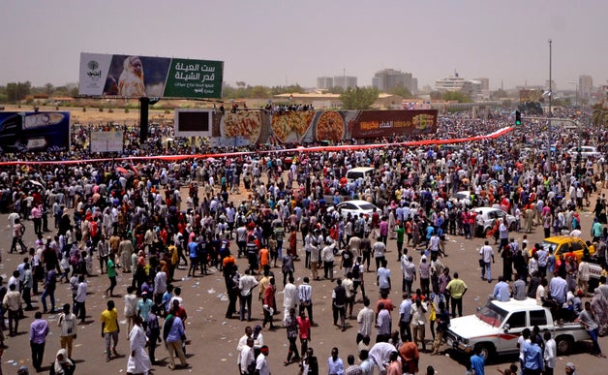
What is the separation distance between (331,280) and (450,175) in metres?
15.9

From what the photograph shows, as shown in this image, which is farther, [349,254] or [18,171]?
[18,171]

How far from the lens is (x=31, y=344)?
39.6ft

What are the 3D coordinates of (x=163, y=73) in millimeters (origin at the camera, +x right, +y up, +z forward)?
(-10598, 8595, 48225)

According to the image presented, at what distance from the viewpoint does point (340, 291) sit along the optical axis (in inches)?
550

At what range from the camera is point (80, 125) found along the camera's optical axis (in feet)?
245

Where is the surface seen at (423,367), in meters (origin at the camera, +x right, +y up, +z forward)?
(2.27, -3.42, 12.16)

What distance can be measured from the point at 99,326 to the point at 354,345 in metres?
5.90

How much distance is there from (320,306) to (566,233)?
10.8 metres

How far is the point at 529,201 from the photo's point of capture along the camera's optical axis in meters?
26.5

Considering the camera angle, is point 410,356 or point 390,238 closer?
point 410,356

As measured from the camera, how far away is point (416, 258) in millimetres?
20530

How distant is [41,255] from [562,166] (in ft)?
99.8

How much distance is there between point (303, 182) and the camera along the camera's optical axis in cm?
3328

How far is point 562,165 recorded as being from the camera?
3800cm

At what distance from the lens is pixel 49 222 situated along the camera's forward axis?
85.0ft

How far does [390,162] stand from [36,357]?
30673mm

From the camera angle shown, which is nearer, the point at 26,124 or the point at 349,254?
the point at 349,254

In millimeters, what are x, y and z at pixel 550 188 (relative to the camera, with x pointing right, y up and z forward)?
(11312, -45, 29422)

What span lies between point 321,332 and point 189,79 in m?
39.1

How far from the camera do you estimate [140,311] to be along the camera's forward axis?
13006mm

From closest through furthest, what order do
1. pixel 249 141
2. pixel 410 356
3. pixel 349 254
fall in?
pixel 410 356, pixel 349 254, pixel 249 141

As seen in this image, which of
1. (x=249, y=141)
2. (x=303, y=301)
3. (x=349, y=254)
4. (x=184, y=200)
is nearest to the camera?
(x=303, y=301)
